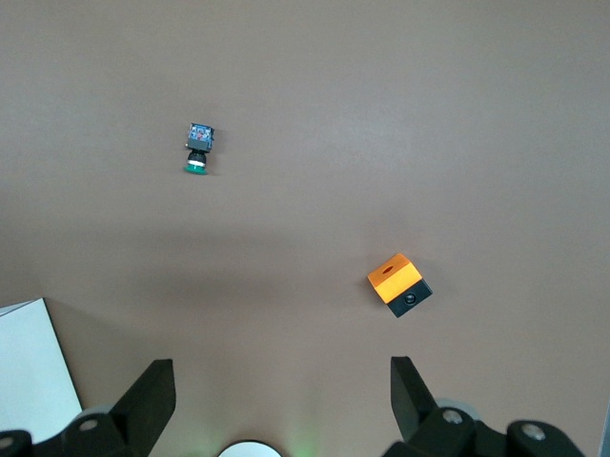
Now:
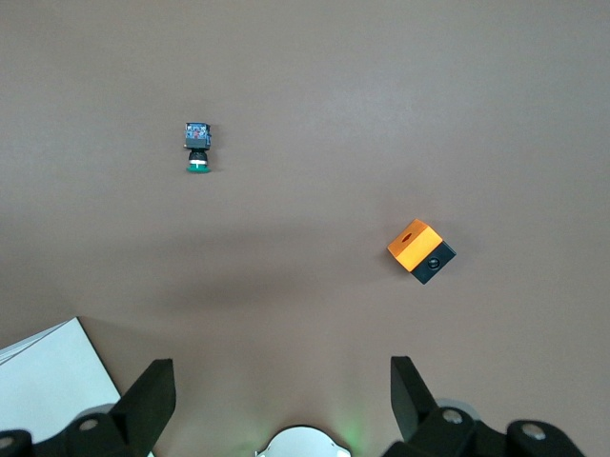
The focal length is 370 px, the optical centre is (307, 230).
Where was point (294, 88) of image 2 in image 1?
[302, 108]
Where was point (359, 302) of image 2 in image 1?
[332, 325]
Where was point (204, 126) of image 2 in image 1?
[208, 129]
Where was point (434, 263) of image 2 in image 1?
[410, 298]
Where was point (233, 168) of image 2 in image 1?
[230, 174]
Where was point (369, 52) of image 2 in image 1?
[379, 87]
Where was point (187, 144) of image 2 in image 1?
[188, 144]
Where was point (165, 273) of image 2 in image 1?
[143, 268]
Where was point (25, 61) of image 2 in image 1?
[39, 34]
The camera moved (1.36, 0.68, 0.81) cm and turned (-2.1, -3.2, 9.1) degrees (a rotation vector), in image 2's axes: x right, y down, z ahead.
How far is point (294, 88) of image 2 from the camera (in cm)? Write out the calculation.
Same point in image 1: (302, 108)
Lens distortion: small
With the camera's turn undone = (302, 108) rotated by (2.1, 3.2, -9.1) degrees = (302, 94)
Shift in x = 302 − 294 = 8 px, too small to triangulate
Depth by eye ≈ 60.4 cm
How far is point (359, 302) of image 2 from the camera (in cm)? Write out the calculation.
Same point in image 1: (332, 325)
Lens distortion: small
With the camera's turn undone = (332, 325) rotated by (2.1, 3.2, -9.1) degrees = (366, 305)
Shift in x = 366 − 359 = 7 px, too small to triangulate
Depth by eye ≈ 67.3 cm
